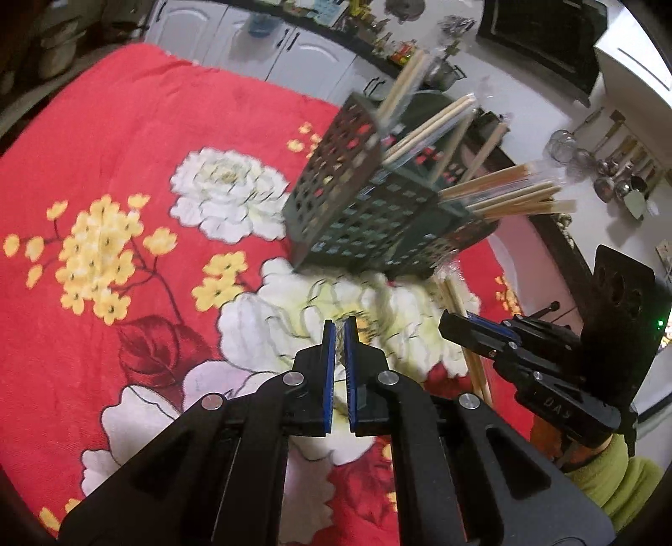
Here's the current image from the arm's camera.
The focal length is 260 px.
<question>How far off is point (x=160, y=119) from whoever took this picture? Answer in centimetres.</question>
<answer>Estimated at 19.3 cm.</answer>
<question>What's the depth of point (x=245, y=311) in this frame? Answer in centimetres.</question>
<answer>Point (x=245, y=311) sits about 15.0 cm away.</answer>
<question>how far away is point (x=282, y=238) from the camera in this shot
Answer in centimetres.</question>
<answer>Looks like 20.4 cm.</answer>
